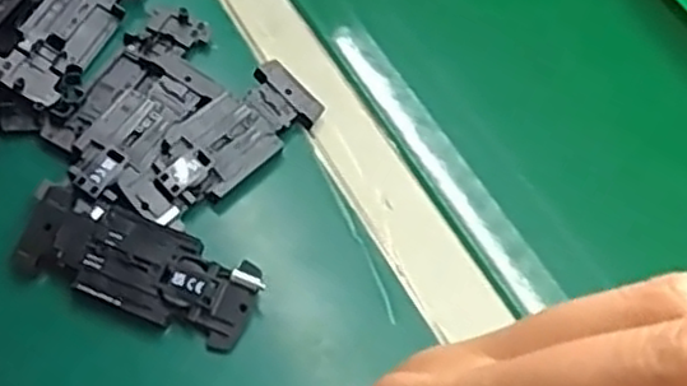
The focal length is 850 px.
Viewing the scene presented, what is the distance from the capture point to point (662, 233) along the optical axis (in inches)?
23.47

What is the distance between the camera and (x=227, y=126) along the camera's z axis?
1.594 ft

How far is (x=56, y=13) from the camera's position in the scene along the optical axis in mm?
521

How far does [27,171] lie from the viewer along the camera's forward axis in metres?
0.47

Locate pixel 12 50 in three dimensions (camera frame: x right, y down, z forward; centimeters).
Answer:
(-20.1, -8.7, 49.3)

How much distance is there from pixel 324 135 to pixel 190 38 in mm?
110

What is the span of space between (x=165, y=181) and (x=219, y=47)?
0.376 ft

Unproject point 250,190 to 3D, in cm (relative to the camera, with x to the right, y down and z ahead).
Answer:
(-5.5, -0.2, 49.0)

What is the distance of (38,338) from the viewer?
42.2 cm

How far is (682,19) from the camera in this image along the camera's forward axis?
0.59 metres

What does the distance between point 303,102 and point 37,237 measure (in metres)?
0.17

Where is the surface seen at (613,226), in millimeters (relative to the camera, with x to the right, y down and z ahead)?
(179, 21, 607)

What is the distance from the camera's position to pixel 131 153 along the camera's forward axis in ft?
1.55

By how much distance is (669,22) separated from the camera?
59.4cm

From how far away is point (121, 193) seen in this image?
1.502 ft
